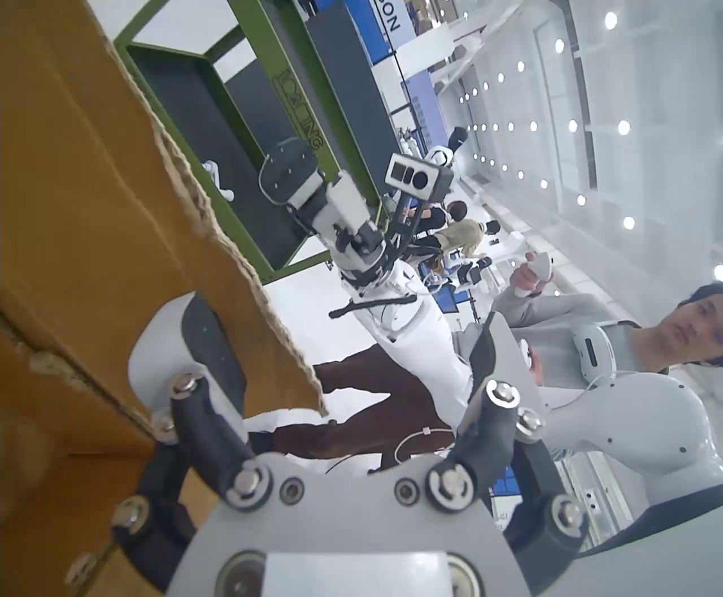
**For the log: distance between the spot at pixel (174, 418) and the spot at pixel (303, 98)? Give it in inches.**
The distance of the spot at pixel (174, 418) from the spot at pixel (303, 98) is about 25.9 in.

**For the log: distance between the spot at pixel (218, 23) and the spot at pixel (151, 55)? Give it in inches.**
The distance of the spot at pixel (218, 23) from the spot at pixel (151, 55) is about 71.8 in.

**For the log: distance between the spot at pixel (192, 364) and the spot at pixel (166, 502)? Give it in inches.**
The distance of the spot at pixel (192, 364) from the spot at pixel (166, 502) is about 1.4 in.

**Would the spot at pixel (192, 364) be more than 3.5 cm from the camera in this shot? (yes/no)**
Yes

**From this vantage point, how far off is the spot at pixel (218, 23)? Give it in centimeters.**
The range from the camera to the spot at pixel (218, 23) is 174.6 cm.

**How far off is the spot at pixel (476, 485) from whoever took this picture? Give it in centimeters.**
The depth of the spot at pixel (476, 485) is 6.1 cm.

